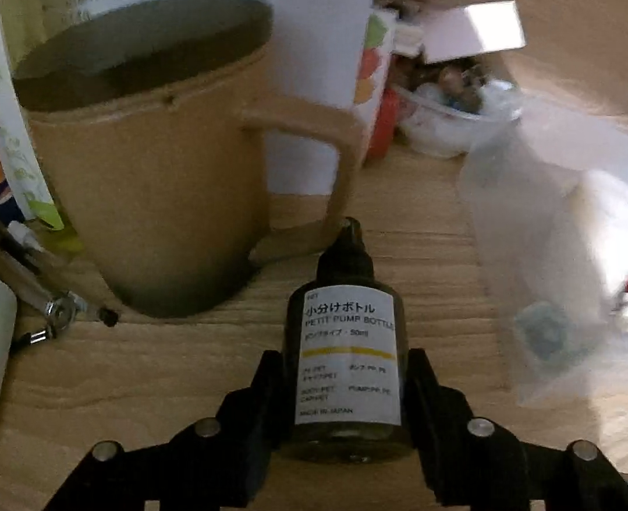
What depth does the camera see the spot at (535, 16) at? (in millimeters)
211
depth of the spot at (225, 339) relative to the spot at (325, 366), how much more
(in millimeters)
53
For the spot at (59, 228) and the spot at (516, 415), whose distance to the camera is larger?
spot at (59, 228)
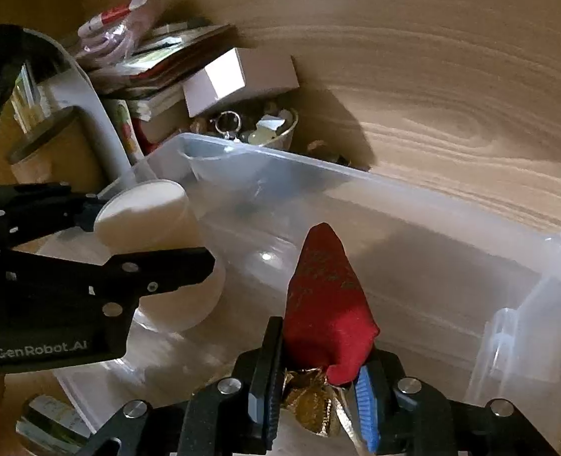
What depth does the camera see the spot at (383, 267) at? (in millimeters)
180
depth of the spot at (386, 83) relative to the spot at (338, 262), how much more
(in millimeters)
96
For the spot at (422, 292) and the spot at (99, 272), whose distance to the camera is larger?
spot at (422, 292)
